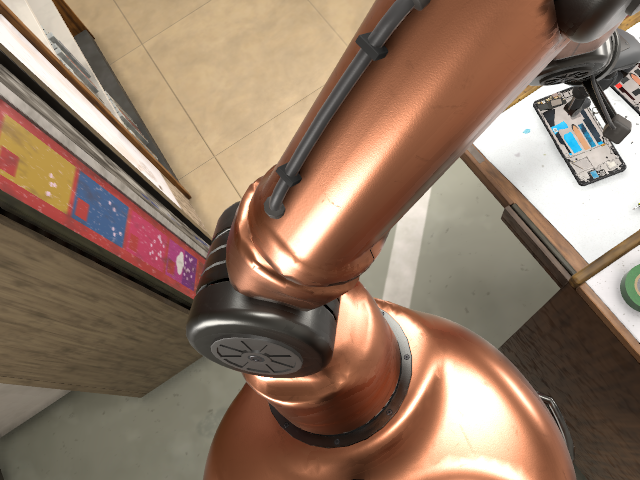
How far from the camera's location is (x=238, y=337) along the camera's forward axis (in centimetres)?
36.9

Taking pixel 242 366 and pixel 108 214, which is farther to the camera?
pixel 108 214

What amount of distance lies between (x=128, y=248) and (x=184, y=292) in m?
0.272

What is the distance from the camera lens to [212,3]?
206.7cm

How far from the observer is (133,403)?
1.616m

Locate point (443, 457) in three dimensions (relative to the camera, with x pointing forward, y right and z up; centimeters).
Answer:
(49.3, 11.2, -19.8)

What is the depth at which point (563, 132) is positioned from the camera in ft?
2.808

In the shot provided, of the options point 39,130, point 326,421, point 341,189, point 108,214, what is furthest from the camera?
point 108,214

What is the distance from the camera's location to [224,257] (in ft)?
1.276

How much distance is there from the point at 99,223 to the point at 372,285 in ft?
2.876

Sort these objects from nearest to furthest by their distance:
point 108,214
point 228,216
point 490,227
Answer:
point 228,216 → point 108,214 → point 490,227

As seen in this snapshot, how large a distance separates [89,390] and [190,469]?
385 millimetres

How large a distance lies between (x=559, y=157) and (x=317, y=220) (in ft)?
2.256

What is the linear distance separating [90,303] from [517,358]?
929mm

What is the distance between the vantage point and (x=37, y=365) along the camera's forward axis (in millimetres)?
1096

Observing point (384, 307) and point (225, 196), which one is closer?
point (384, 307)

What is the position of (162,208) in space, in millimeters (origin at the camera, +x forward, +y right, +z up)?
(1284, -373, 75)

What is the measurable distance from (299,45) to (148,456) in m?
1.431

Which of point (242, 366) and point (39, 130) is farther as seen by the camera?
point (39, 130)

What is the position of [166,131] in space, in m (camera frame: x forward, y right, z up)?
(1.913, -0.541, 0.382)

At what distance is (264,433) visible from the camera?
534mm

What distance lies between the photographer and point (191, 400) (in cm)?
159.0

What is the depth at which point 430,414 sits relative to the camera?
50.4 cm
